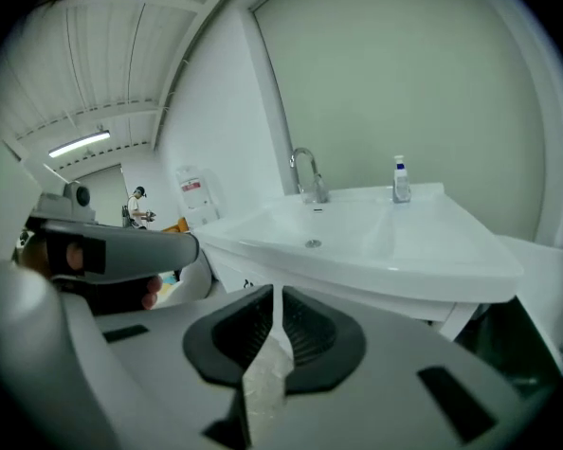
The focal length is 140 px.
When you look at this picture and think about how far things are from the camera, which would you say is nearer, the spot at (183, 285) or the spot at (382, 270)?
spot at (382, 270)

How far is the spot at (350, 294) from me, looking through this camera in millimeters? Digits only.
257

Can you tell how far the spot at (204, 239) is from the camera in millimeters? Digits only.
585

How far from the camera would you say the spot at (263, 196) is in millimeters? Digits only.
971

